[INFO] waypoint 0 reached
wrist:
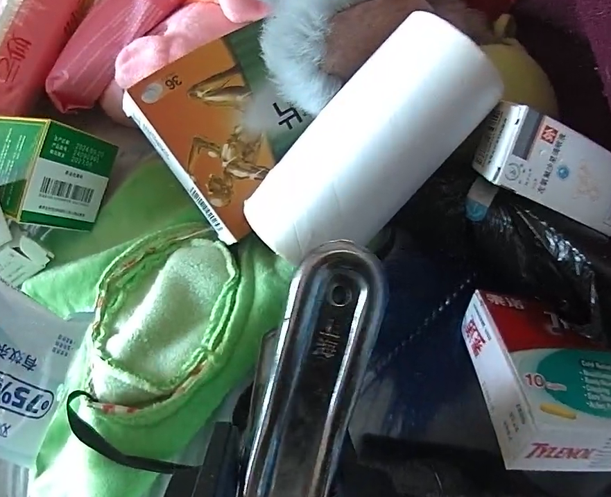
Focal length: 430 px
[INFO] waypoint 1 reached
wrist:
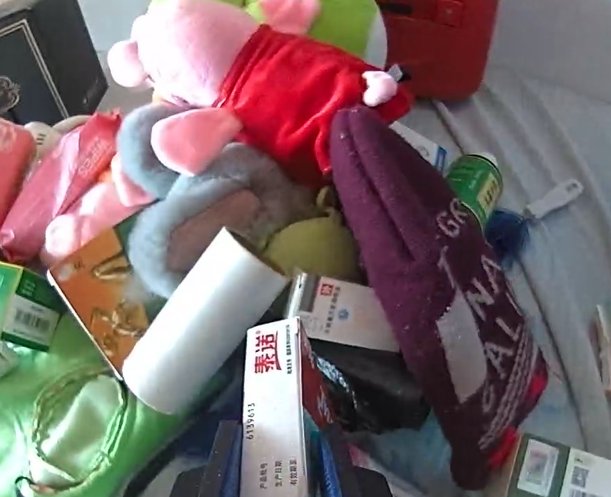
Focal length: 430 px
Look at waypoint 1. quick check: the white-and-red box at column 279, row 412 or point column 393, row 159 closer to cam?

The white-and-red box at column 279, row 412.

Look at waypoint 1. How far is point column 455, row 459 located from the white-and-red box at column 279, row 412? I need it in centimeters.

Roughly 10.3 cm.

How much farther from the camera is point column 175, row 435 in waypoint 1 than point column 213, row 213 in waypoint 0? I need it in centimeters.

5.9 cm.

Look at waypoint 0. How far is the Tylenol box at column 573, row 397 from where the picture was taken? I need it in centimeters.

Roughly 10.8 cm.

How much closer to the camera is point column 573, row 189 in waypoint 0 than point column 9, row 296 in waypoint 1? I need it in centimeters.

10.2 cm.

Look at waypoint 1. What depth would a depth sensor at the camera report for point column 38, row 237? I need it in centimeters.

Roughly 28.9 cm.

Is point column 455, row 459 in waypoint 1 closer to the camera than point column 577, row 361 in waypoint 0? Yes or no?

No.

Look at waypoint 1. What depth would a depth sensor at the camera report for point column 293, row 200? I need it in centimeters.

Roughly 26.4 cm.

